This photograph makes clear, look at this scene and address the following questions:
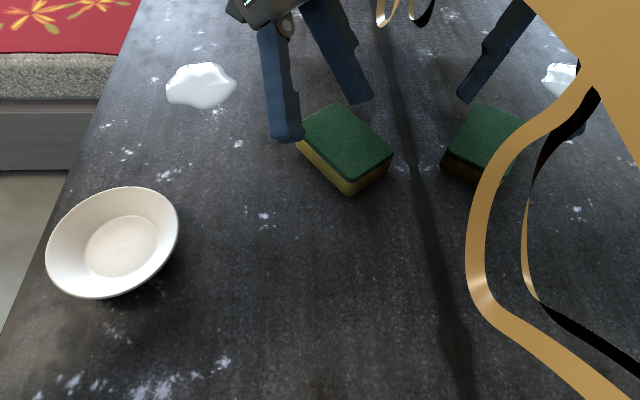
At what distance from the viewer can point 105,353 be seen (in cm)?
27.9

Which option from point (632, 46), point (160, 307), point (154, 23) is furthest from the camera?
point (154, 23)

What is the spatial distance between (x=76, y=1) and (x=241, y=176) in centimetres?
109.6

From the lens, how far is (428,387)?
0.275 meters

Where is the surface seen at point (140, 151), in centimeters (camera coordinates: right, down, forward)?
(-19.9, -5.4, 39.1)

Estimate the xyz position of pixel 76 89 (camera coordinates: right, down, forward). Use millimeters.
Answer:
(-690, -313, 997)

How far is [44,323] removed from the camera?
0.290m

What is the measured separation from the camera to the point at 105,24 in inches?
39.28

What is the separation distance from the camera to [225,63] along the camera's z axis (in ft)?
1.570

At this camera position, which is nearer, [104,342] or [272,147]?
[104,342]

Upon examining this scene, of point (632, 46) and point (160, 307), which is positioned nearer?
point (632, 46)

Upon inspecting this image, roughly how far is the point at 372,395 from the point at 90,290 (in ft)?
0.787

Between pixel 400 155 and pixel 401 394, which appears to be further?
pixel 400 155

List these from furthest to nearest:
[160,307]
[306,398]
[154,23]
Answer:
[154,23]
[160,307]
[306,398]

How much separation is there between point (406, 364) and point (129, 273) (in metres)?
0.246

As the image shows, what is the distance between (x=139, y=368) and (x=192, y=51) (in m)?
0.403

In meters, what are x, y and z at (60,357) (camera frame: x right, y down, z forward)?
(-0.204, 0.124, 0.276)

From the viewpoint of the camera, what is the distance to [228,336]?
0.949 ft

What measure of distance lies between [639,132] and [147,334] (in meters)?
0.331

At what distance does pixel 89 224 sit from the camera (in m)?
0.325

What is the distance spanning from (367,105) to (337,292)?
24.5 cm

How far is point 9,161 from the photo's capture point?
3.893 ft

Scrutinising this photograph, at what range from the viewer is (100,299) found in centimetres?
30.2
